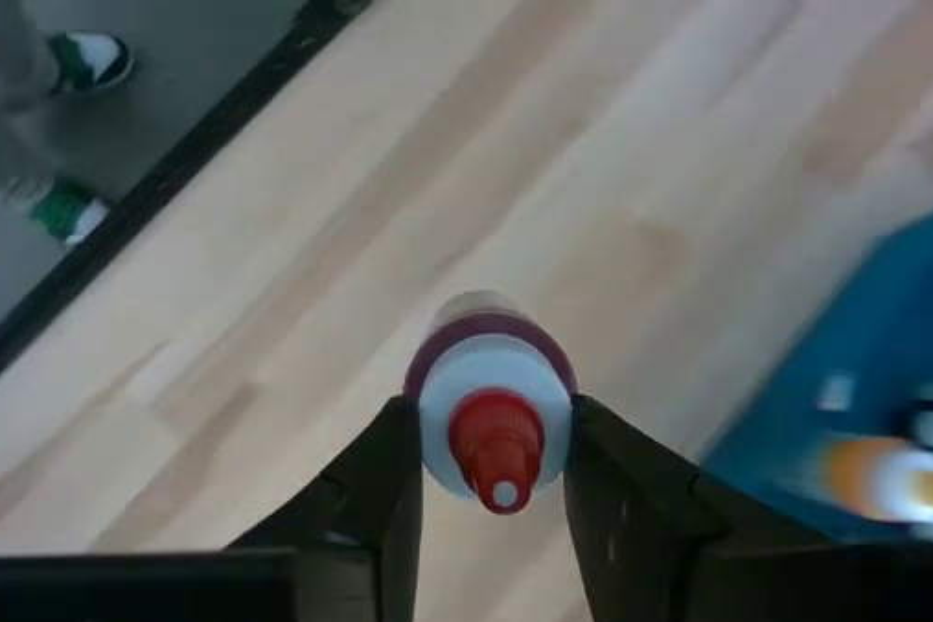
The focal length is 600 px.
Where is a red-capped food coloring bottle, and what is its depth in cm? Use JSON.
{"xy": [492, 414], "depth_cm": 9.8}
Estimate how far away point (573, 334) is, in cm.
32.4
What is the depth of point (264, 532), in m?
0.062
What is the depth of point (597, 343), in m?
0.324
